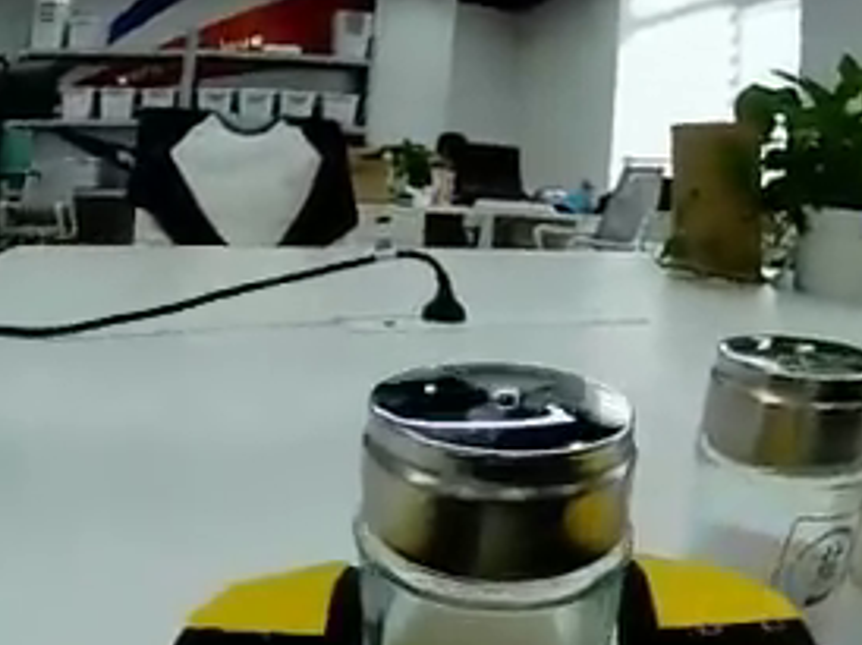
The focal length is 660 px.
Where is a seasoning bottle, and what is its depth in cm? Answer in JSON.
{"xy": [794, 401], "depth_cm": 12.5}
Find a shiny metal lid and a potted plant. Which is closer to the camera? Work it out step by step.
Shiny metal lid: at (498, 464), depth ~ 8.3 cm
Potted plant: at (857, 155), depth ~ 83.4 cm
Comparison: 8.3 < 83.4
Closer: shiny metal lid
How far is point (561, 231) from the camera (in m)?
3.167
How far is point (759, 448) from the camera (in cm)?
12.8
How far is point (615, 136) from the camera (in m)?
4.469
